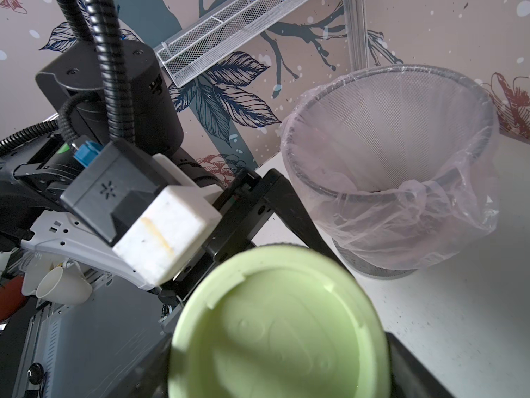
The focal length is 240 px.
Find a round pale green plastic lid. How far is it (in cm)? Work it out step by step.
Position in the image: (279, 353)
Opposite edges: (174, 334), (384, 334)
Apparent span = 384 - 174 = 210 px
Real span: about 7.3 cm
Distance = focal length * real span / apparent span = 240 * 7.3 / 210 = 8.3 cm
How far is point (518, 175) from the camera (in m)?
0.47
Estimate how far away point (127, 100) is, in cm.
10.8
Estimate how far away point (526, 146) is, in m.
0.49
